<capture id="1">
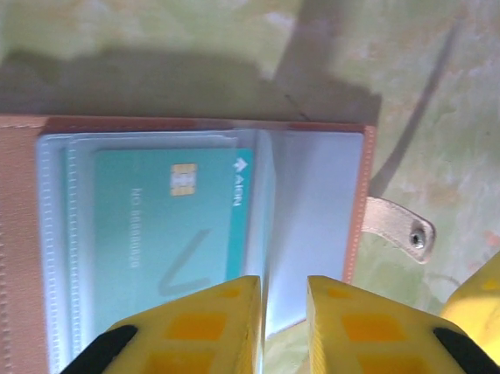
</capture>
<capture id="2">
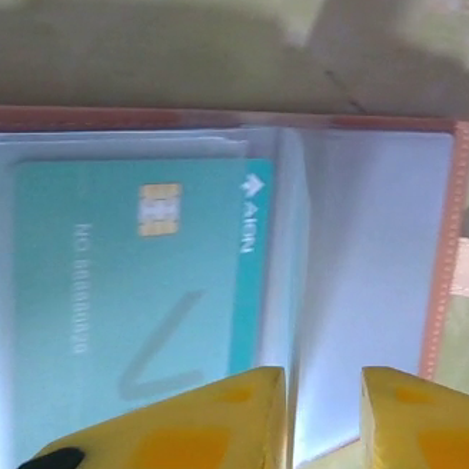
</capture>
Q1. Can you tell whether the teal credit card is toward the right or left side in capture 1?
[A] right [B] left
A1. B

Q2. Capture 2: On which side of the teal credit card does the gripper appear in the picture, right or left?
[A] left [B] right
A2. B

